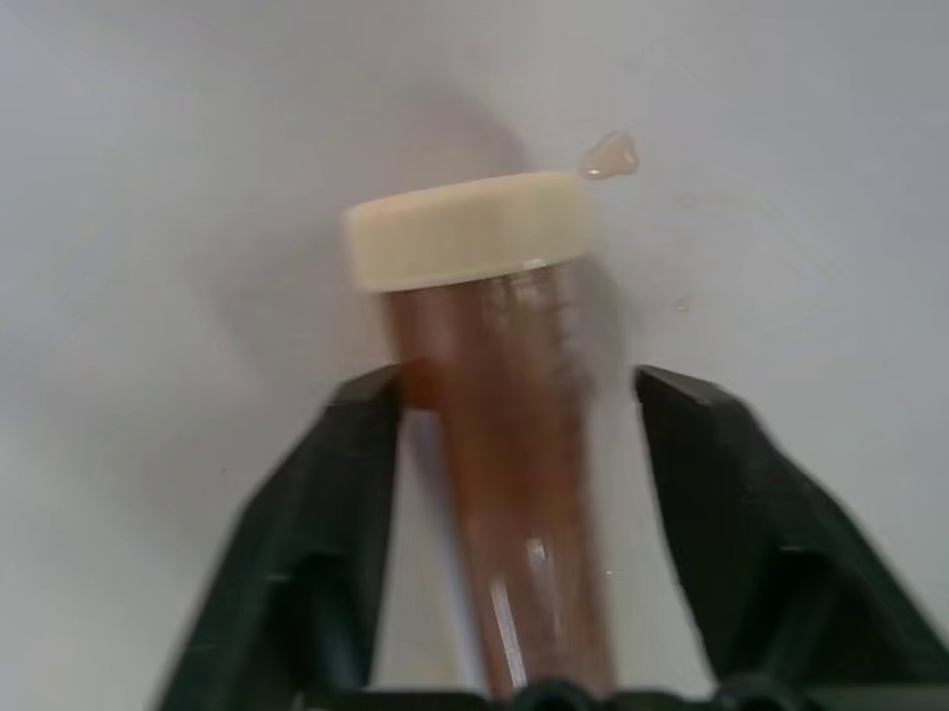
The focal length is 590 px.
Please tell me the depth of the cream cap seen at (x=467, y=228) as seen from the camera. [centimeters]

8.1cm

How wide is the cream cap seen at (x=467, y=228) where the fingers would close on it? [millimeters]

13mm

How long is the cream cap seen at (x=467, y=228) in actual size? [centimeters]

3.7cm

